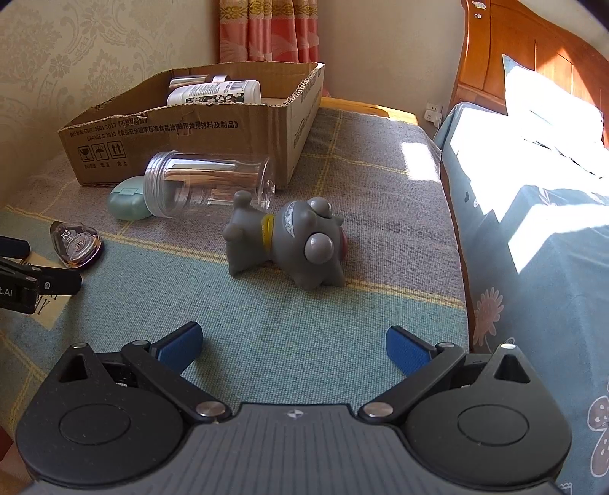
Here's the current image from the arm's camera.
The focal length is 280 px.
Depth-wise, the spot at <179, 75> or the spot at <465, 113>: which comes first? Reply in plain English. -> The spot at <179, 75> is nearer.
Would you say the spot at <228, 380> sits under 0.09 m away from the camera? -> no
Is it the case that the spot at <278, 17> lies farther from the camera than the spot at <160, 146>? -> yes
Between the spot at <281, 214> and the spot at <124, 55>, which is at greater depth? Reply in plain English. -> The spot at <124, 55> is deeper.
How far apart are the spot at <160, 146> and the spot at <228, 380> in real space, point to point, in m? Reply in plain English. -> That's roughly 0.192 m.
